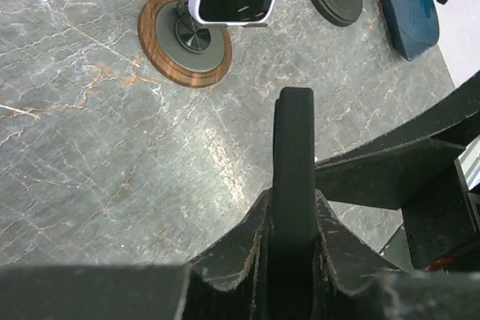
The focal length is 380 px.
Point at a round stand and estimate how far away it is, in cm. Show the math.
Location: (191, 53)
Opposite edges: (143, 6), (222, 76)
Size in pixels = √((222 - 143)² + (76 - 6)²) = 106 px
True size ≈ 9.1 cm
Distance from the camera = focal length · true size / size in pixels = 380 · 9.1 / 106 = 32.6 cm
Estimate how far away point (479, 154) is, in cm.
78.1
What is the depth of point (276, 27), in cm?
44.9
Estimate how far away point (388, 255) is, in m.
0.50
